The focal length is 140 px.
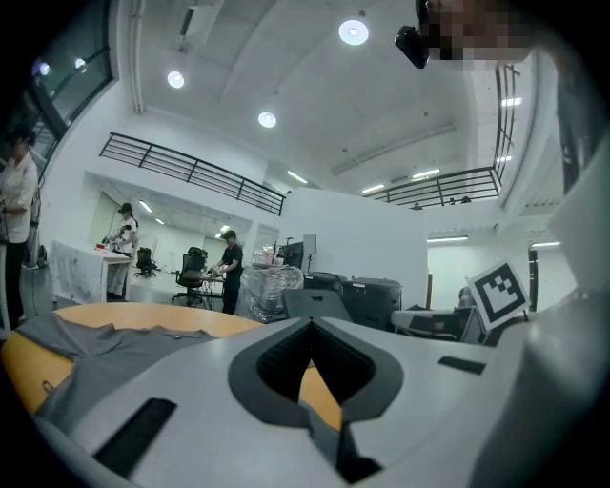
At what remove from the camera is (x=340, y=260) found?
255.1 cm

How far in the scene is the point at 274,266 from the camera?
134.5cm

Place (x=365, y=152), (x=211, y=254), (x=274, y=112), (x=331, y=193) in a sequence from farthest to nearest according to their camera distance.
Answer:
(x=211, y=254) > (x=365, y=152) > (x=274, y=112) > (x=331, y=193)

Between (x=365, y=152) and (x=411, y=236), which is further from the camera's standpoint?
(x=365, y=152)

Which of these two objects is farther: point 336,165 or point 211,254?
point 211,254

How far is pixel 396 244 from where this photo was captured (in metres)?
1.901

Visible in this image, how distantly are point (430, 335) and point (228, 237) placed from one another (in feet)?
8.142

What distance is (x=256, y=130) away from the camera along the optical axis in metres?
4.168

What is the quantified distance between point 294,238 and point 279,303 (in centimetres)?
264.9

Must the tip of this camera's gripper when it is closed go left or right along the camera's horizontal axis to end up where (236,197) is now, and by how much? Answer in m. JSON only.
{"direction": "left", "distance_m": 2.155}

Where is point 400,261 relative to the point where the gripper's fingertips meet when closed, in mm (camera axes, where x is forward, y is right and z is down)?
(1696, 1297, 177)

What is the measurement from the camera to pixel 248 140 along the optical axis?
4154 mm

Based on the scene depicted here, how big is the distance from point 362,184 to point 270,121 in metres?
5.485

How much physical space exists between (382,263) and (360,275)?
402 mm

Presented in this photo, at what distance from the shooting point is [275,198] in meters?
4.879

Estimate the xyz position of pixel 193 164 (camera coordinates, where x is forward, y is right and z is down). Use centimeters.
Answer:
(310.1, -322.3, -228.0)

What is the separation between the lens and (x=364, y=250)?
2.265 m

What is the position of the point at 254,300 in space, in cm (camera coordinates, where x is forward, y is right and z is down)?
(123.0, -49.2, 51.2)

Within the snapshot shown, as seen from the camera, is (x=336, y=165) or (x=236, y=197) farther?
(x=336, y=165)

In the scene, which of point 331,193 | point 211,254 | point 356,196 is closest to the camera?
point 356,196

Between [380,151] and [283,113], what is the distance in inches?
154.71

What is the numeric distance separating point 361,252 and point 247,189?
3.962 m

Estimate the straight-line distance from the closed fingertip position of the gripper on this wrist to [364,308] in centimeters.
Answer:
132.5

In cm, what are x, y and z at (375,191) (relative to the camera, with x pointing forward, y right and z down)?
(670.3, 344.3, -276.8)

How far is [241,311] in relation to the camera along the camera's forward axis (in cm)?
131.6

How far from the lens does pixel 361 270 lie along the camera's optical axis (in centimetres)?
220.8

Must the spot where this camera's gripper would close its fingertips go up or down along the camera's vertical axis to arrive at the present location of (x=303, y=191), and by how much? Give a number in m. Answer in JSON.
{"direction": "up", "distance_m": 1.663}
